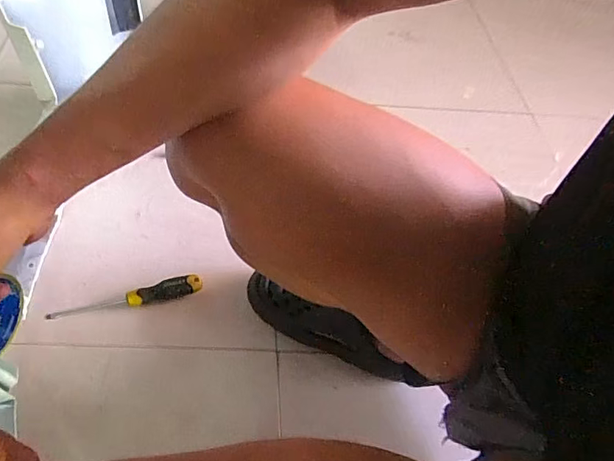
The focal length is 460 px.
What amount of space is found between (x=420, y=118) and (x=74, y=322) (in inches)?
34.15

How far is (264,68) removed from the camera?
300 millimetres

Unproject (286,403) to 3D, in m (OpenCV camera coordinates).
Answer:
(-0.031, 0.243, 0.620)

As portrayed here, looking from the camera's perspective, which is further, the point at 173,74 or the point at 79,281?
the point at 79,281

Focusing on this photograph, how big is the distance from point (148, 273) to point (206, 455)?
47.7 centimetres

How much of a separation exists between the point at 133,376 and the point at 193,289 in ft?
0.506

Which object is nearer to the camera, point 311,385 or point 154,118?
point 154,118

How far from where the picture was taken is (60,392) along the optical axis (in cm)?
55.3

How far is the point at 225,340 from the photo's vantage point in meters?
0.658

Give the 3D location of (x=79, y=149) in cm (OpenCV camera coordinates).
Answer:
(-14.3, -5.0, 27.6)

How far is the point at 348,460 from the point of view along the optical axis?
295 mm

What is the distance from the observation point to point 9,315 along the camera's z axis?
0.343 metres

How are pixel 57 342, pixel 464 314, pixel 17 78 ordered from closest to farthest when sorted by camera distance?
pixel 464 314, pixel 57 342, pixel 17 78

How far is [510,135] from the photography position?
107.5 centimetres

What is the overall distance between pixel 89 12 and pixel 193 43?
0.680 metres

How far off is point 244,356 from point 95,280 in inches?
10.42

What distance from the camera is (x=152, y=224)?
2.489 ft

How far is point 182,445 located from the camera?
0.549 m

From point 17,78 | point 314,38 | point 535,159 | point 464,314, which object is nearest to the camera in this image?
point 314,38

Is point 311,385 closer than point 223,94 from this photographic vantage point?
No

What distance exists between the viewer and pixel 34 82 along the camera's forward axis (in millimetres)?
824

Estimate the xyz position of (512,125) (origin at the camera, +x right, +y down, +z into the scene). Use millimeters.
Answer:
(427, -216, 1093)

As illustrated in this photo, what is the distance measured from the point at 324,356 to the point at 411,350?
227 mm
